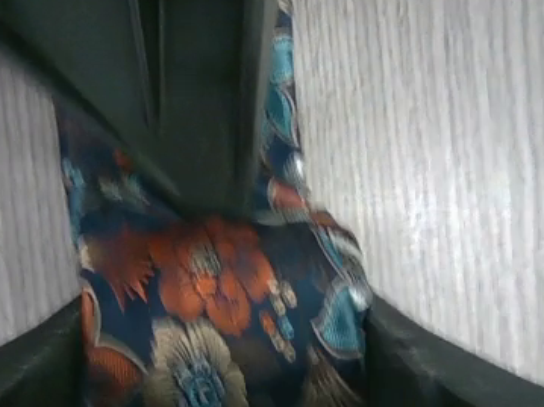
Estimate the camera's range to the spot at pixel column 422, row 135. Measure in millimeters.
171 millimeters, roughly.
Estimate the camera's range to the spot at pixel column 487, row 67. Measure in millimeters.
172 millimeters, roughly.
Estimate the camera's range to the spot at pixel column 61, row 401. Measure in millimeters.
102 millimeters, roughly.
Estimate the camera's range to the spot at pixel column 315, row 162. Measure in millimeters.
170 millimeters, roughly.
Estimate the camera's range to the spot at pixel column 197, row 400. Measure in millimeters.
116 millimeters, roughly.
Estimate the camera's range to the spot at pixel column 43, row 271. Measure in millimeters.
168 millimeters, roughly.
